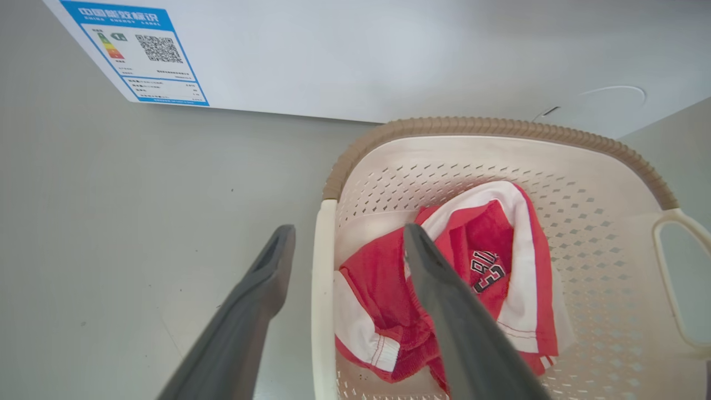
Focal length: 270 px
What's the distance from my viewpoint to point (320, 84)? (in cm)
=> 26.7 centimeters.
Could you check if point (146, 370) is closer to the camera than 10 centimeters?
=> Nope.
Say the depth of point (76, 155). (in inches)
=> 11.1 inches.
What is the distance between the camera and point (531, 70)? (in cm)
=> 24.1 centimeters.
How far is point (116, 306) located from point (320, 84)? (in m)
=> 0.295 meters.
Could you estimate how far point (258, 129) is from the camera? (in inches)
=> 13.0 inches.
